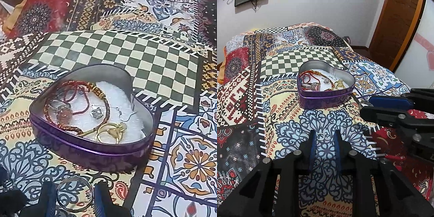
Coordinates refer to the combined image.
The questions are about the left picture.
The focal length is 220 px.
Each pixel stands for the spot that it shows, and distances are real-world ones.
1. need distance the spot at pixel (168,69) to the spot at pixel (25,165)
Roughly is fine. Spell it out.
Twenty centimetres.
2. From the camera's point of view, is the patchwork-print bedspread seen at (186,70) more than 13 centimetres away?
Yes.
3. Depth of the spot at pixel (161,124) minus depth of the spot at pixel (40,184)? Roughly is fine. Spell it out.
Six centimetres.
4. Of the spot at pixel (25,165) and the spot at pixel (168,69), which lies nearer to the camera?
The spot at pixel (25,165).
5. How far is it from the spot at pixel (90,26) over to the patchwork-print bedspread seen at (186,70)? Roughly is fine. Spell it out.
Thirty-four centimetres.
